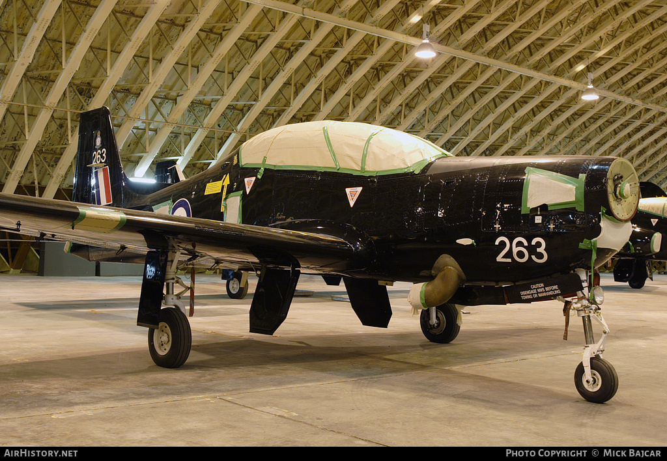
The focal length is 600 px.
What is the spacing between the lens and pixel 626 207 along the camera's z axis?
15.4 ft

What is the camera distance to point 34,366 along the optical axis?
5188 millimetres

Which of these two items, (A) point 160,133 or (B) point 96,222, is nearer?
(B) point 96,222

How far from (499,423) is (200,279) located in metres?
19.2

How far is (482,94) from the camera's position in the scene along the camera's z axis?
2916 cm

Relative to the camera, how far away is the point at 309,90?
68.5ft

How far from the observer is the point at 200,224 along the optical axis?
16.5 feet

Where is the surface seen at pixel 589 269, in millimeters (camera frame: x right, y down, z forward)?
(2037, 308, 4746)

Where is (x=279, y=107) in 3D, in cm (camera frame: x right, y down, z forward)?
(-198, -447, 2175)

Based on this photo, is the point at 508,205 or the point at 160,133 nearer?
the point at 508,205

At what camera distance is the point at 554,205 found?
15.7 feet

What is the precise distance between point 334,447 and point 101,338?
4.60 metres

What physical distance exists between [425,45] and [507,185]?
10.4 m

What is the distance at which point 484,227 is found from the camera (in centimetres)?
512

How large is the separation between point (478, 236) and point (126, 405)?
3.09m

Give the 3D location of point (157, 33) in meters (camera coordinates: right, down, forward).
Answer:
(-5.66, -6.35, 19.25)

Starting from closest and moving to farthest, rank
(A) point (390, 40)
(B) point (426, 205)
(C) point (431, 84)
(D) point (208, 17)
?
(B) point (426, 205) < (D) point (208, 17) < (A) point (390, 40) < (C) point (431, 84)

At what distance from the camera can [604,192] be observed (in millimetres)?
4578

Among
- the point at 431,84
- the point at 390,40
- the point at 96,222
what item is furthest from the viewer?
the point at 431,84

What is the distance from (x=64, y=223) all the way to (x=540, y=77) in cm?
2275

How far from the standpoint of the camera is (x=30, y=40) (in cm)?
1487

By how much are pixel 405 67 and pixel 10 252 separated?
16.1 m

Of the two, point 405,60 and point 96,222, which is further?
point 405,60
